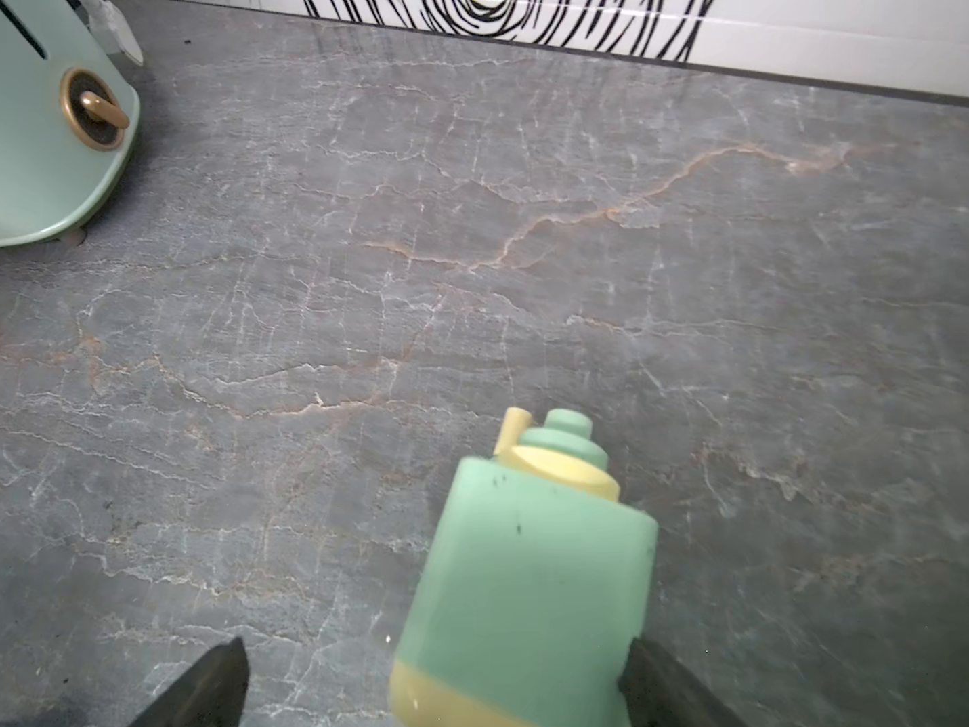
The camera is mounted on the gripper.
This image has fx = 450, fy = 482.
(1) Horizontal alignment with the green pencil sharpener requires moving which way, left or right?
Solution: right
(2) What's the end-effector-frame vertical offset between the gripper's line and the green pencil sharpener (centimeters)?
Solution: up 0.4 cm
